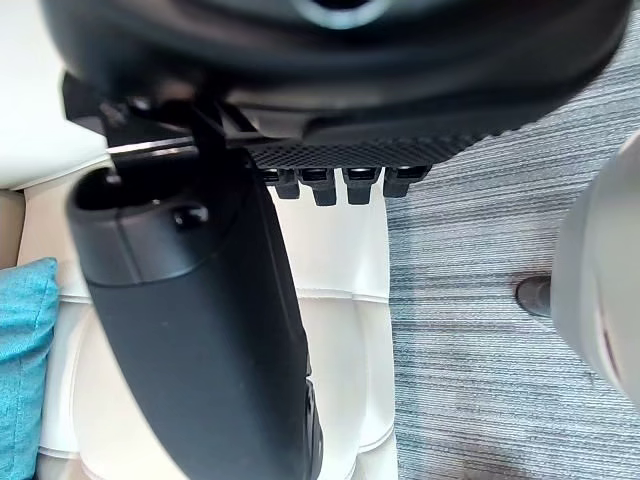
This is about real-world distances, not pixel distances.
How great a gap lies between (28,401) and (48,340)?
0.072m

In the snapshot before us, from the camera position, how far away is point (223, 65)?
0.042 meters

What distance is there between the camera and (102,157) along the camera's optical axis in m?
0.407

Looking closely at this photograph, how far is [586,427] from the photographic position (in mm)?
471

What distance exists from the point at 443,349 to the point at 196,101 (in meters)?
0.608

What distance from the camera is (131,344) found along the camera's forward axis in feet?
0.166

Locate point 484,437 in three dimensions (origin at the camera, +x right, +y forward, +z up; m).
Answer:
(0.272, 0.522, -0.334)

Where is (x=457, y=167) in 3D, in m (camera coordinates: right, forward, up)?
(0.260, 0.601, 0.153)

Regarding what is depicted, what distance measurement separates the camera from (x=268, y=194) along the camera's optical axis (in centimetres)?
6.8

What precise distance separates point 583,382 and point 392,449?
1.066 feet

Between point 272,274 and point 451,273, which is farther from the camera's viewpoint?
point 451,273

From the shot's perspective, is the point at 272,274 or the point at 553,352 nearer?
the point at 272,274

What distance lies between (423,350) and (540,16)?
1.988 feet

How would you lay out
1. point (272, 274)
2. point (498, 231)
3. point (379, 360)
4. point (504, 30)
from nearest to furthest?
point (504, 30) → point (272, 274) → point (379, 360) → point (498, 231)

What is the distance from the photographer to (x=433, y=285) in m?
0.585

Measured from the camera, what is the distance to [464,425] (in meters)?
0.535

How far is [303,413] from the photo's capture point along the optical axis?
70mm

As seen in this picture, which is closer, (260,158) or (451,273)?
(260,158)

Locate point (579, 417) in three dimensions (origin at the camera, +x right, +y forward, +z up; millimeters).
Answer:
(403, 476, -276)

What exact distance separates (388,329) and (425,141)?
0.484m

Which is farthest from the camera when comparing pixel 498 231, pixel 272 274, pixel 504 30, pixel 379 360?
pixel 498 231

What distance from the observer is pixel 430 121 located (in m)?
0.050

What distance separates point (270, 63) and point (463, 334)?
1.981ft
